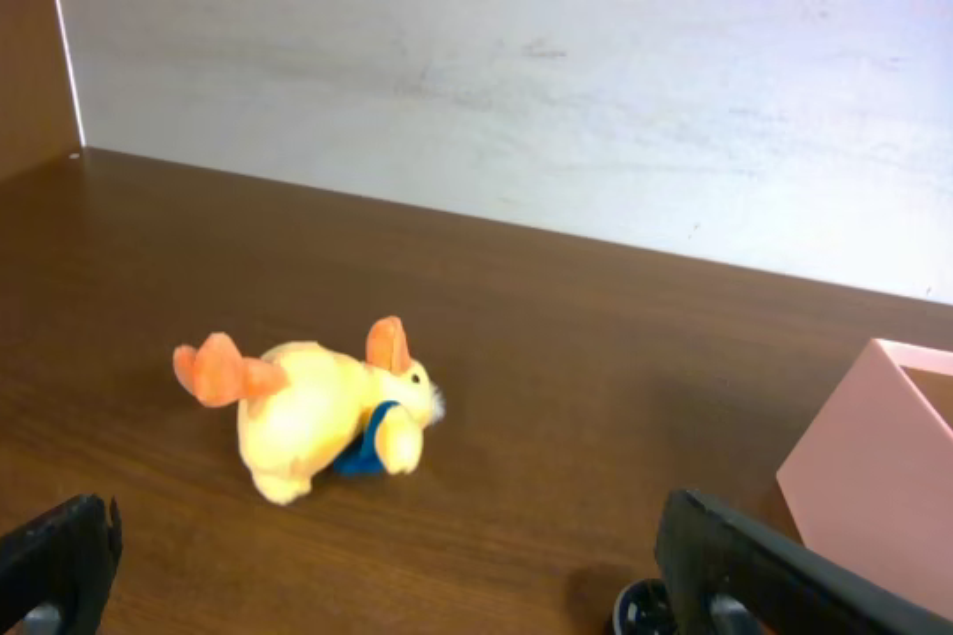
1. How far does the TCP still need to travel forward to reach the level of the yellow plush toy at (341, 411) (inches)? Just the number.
6.4
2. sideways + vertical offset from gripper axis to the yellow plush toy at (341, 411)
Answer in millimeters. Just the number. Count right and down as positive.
(-25, 92)
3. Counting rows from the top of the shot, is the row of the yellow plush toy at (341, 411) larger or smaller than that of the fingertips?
smaller
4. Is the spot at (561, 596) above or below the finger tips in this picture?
below
